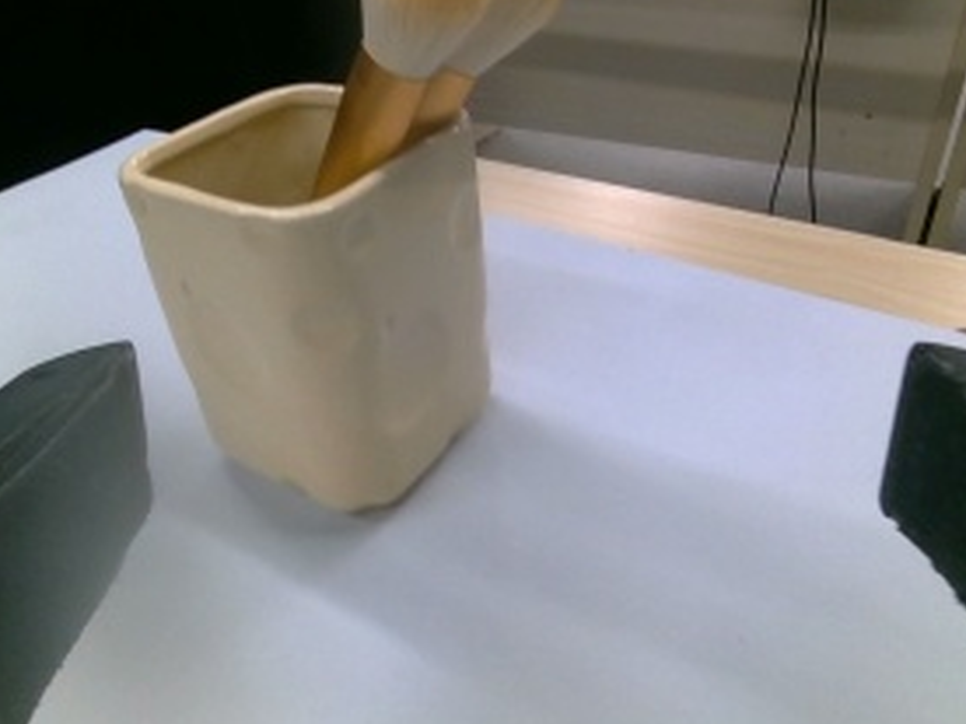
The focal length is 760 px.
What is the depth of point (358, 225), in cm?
18.4
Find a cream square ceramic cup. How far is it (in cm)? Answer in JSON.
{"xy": [323, 292], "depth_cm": 18.6}
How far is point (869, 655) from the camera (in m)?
0.18
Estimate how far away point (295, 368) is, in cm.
20.0
